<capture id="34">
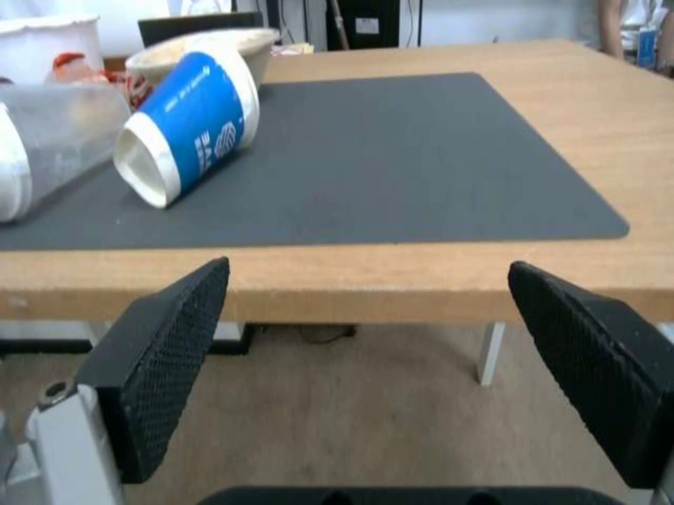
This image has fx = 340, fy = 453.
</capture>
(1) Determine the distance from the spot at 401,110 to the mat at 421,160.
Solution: Roughly 126 millimeters.
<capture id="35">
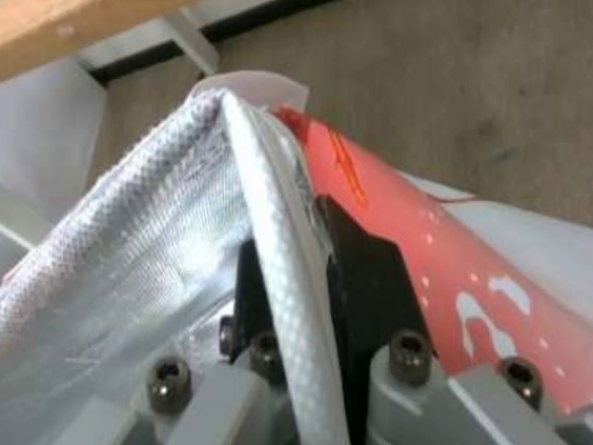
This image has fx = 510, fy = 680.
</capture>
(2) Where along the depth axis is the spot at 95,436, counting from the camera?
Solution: 76 millimeters or so.
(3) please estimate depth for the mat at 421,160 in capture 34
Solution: The camera is 302 millimeters from the mat at 421,160 in capture 34.
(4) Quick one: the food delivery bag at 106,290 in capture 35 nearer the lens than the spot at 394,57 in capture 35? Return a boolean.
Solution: True
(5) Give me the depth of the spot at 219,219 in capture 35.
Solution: Maybe 133 millimeters.
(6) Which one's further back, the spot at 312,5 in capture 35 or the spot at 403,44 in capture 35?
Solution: The spot at 312,5 in capture 35, by depth.
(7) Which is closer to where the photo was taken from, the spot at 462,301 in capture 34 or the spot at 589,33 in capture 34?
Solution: The spot at 462,301 in capture 34 is nearer the lens.
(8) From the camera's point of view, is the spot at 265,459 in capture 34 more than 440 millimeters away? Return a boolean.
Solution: True
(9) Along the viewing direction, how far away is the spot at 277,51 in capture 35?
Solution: Maybe 1226 millimeters.
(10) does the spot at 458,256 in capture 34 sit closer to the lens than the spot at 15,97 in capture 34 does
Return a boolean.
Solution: True
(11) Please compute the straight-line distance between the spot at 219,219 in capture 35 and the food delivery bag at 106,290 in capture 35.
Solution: Looks like 35 millimeters.
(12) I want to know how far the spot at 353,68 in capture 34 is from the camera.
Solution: Roughly 597 millimeters from the viewpoint.
